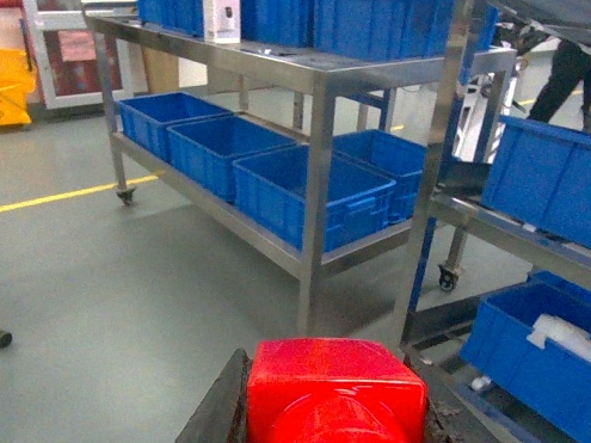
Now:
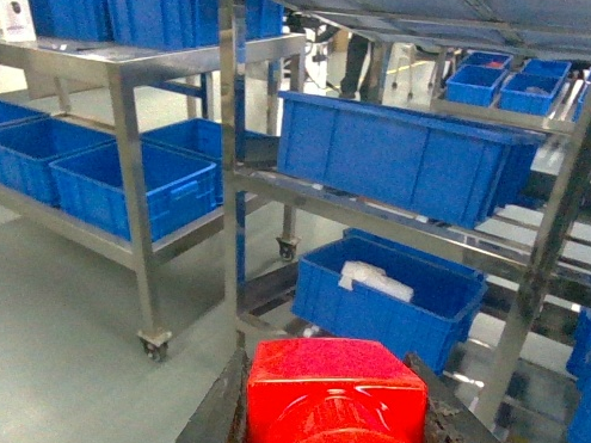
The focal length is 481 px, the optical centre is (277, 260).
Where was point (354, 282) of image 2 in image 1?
[547, 340]
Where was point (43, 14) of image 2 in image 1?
[249, 19]
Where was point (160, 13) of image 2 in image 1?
[369, 22]
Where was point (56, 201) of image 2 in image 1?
[231, 197]
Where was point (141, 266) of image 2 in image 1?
[307, 277]
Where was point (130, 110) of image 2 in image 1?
[329, 119]
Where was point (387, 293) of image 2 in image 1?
[590, 362]
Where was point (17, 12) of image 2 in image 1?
[228, 16]
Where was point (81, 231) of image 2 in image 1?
[252, 231]
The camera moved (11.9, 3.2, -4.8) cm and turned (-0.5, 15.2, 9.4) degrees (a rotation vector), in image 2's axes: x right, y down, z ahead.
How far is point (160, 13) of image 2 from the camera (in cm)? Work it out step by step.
Same point in image 1: (369, 22)
Lens distortion: small
Corrected for the turn = (369, 22) rotated by (0.5, -15.2, -9.4) degrees = (201, 16)
Parallax in x = 201 − 160 = 41 px
Pixels from centre = 201 − 277 = -76 px
Depth = (focal length × move right − pixels from centre × move ahead) ÷ parallax = (481 × 11.9 − (-76) × (-4.8)) ÷ 41 = (5723.9 − 364.8) ÷ 41 = 5359.1 ÷ 41 = 130.7 cm
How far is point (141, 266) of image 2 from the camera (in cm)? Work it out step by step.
Same point in image 1: (307, 277)
Lens distortion: small
Corrected for the turn = (307, 277) rotated by (0.5, -15.2, -9.4) degrees = (181, 278)
Parallax in x = 181 − 141 = 40 px
Pixels from centre = 181 − 277 = -96 px
Depth = (focal length × move right − pixels from centre × move ahead) ÷ parallax = (481 × 11.9 − (-96) × (-4.8)) ÷ 40 = (5723.9 − 460.8) ÷ 40 = 5263.1 ÷ 40 = 131.6 cm
